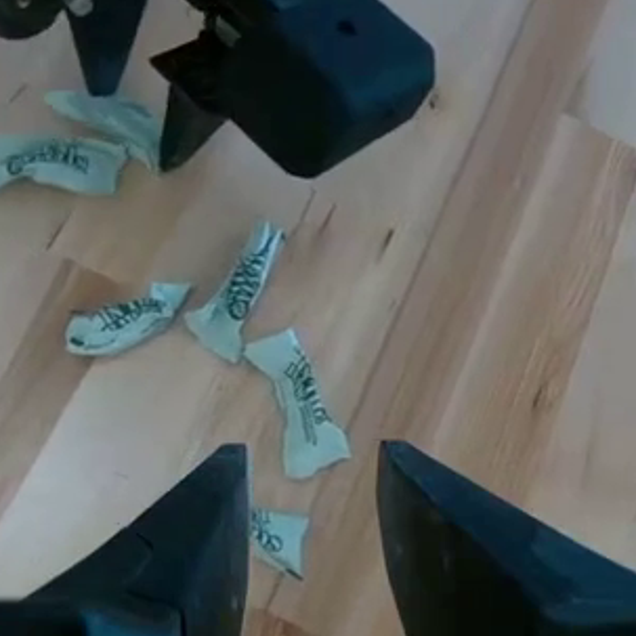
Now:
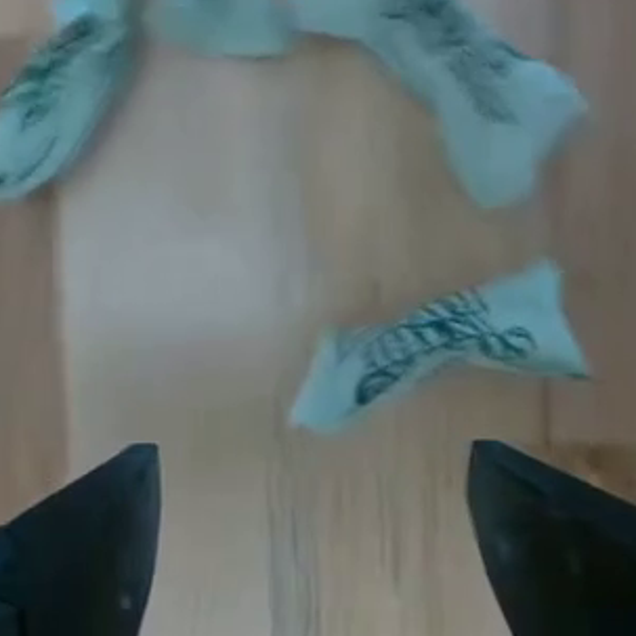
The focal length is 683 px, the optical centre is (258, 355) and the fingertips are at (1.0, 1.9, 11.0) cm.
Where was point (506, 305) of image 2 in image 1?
[279, 524]
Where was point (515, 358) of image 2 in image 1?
[270, 551]
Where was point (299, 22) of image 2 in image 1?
[247, 354]
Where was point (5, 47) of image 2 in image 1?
[109, 285]
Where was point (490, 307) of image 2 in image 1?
[271, 522]
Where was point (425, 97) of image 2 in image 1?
[285, 415]
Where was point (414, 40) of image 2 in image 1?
[292, 390]
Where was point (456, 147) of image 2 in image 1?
[288, 443]
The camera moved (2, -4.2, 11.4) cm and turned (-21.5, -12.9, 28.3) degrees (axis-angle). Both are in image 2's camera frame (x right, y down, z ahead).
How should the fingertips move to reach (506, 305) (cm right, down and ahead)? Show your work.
In image 1: (279, 524)
Lens distortion: small
Without the rotation = (279, 524) rotated by (21.5, 12.9, -28.3) degrees = (448, 205)
Disparity in y = 205 - 305 = -100 px
Pixels from centre = 205 - 355 = -150 px
Depth = (focal length × move down - pixels from centre × move ahead) / disparity = (683 × (-4.2) - (-150) × 11.4) / (-100) = (-2868.6 - (-1710)) / (-100) = -1158.6 / (-100) = 11.6 cm
Right of the camera = (x - centre x) × depth / focal length = (506 - 258) × 11.6 / 683 = 4.2 cm
Down from the camera = (y - centre y) × depth / focal length = (305 - 355) × 11.6 / 683 = -0.8 cm
From the fingertips = (right, down, depth) - fingertips = (4.2, -0.8, 11.6) - (1.0, 1.9, 11.0) = (3.2, -2.7, 0.6) cm
Between the fingers? no
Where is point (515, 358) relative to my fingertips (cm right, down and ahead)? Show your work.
In image 1: (270, 551)
Lens distortion: small
Without the rotation = (270, 551) rotated by (21.5, 12.9, -28.3) degrees = (451, 233)
Disparity in y = 233 - 358 = -125 px
Pixels from centre = 233 - 355 = -122 px
Depth = (focal length × move down - pixels from centre × move ahead) / disparity = (683 × (-4.2) - (-122) × 11.4) / (-125) = (-2868.6 - (-1390.8)) / (-125) = -1477.8 / (-125) = 11.8 cm
Right of the camera = (x - centre x) × depth / focal length = (515 - 258) × 11.8 / 683 = 4.4 cm
Down from the camera = (y - centre y) × depth / focal length = (358 - 355) × 11.8 / 683 = 0.1 cm
From the fingertips = (right, down, depth) - fingertips = (4.4, 0.1, 11.8) - (1.0, 1.9, 11.0) = (3.4, -1.8, 0.8) cm
Between the fingers? maybe
